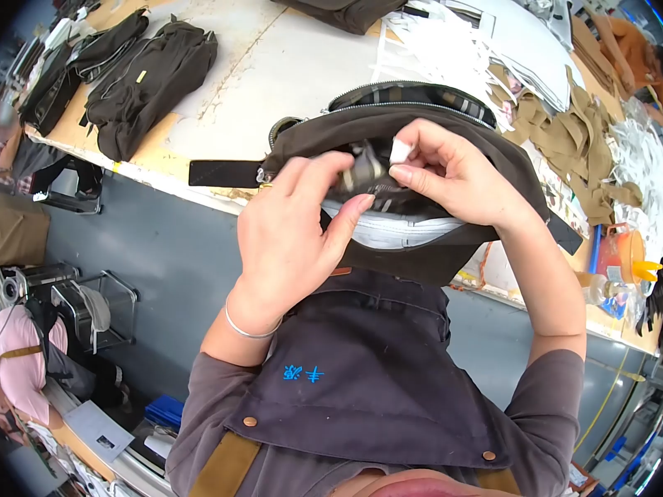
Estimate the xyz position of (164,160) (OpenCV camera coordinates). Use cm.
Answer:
(-28.9, -15.0, 35.4)

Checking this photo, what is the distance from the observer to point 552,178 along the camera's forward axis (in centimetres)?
36.0

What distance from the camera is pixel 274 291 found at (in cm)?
18.4

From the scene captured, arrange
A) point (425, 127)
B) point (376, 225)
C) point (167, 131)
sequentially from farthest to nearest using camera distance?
point (167, 131), point (376, 225), point (425, 127)

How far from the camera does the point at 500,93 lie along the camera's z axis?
0.346 meters

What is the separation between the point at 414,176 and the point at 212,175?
16.2 centimetres

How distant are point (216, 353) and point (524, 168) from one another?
0.391 m

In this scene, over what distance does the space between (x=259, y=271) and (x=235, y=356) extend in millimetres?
139

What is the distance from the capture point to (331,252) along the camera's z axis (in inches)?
7.61

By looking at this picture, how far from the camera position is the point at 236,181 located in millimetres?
186

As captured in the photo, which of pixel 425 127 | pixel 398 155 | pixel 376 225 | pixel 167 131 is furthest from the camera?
pixel 167 131

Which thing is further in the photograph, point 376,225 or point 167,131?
point 167,131

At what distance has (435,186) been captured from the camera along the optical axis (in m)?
0.192

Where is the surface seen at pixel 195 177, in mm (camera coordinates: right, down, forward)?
(-103, -53, 168)

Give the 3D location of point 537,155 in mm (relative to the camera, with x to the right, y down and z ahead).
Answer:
(406, -181, 357)

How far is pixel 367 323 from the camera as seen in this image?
30.6cm

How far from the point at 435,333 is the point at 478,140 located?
0.979 ft

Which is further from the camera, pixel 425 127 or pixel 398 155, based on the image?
pixel 398 155

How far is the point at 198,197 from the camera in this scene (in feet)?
1.270

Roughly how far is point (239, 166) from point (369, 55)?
1.186 ft

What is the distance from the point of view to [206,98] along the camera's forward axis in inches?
13.95

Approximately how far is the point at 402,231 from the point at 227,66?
424mm
